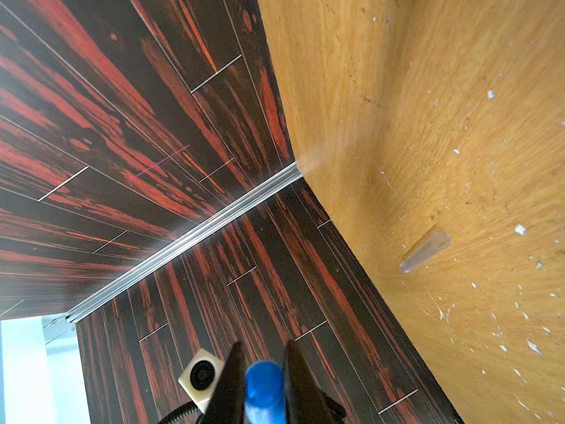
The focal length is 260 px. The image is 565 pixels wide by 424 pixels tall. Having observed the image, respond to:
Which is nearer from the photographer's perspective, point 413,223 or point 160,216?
point 413,223

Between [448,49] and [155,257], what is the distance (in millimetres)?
915

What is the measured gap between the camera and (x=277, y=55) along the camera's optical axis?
0.403 metres

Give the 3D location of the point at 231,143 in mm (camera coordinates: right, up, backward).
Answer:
(-123, 153, -604)

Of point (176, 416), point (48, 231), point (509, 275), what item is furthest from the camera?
point (48, 231)

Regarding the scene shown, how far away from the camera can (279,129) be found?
666 mm

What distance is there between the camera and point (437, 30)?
0.144m

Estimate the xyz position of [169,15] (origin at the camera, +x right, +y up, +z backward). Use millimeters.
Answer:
(-154, 247, -331)

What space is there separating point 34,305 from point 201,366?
0.823 metres

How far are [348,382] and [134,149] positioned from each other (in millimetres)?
736

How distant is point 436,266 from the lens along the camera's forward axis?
0.984ft

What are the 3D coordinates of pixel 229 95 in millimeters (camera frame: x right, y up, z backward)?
(-105, 211, -490)

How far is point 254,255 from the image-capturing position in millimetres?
833

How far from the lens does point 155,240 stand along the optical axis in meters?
0.777

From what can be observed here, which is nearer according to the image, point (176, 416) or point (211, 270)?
point (176, 416)

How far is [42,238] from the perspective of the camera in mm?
509

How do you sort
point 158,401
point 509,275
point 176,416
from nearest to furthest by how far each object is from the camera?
point 509,275 < point 176,416 < point 158,401

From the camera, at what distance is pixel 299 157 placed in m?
0.679

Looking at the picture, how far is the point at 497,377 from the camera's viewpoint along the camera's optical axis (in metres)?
0.315

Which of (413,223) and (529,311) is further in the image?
(413,223)

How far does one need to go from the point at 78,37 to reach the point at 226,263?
66.3cm

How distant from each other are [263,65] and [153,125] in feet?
0.753

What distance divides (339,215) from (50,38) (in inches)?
21.76
